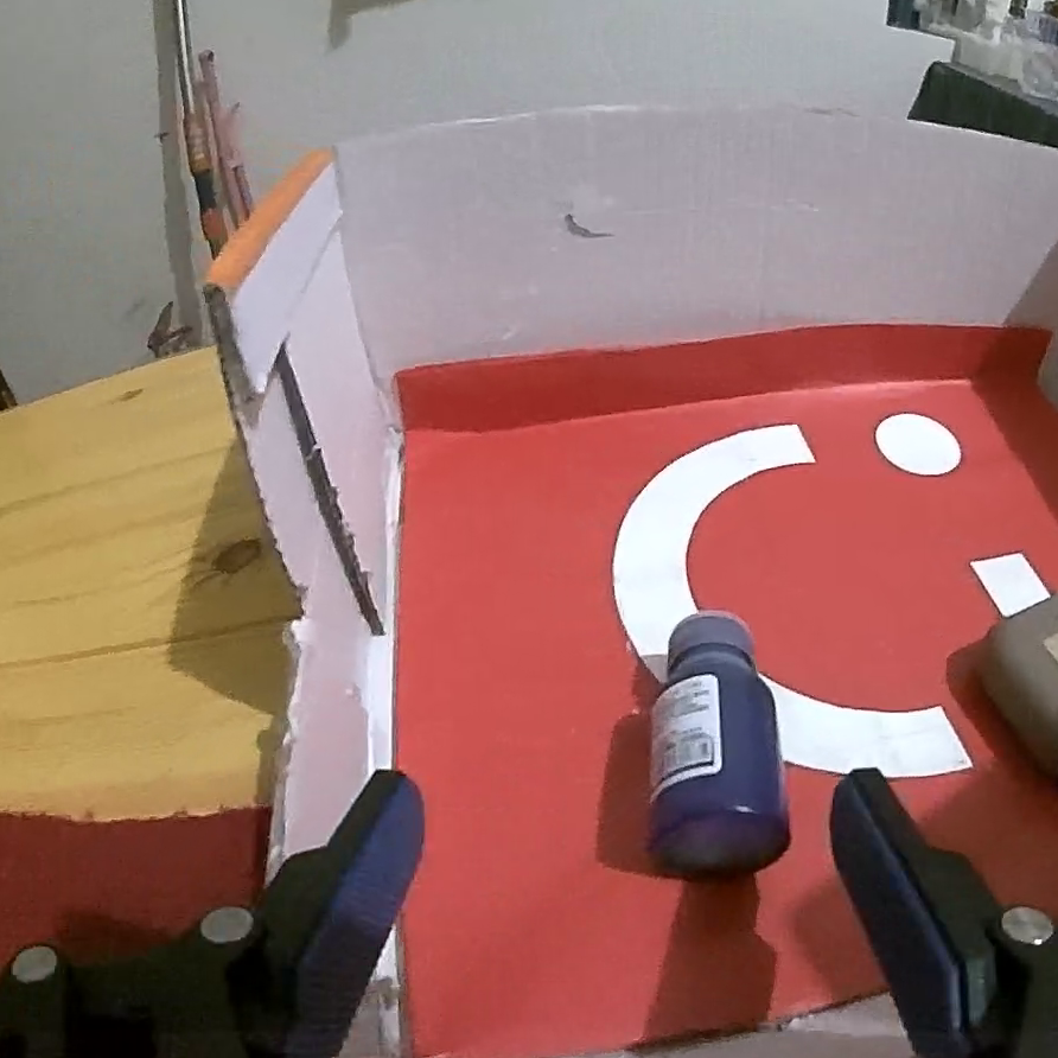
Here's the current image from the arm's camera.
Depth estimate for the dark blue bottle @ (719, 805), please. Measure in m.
It's 0.125 m away.
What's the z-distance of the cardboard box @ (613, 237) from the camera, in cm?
20.9 cm, roughly.
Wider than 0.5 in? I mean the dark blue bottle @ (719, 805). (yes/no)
Yes
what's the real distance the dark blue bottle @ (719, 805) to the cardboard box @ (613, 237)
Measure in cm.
The distance is about 17.2 cm.
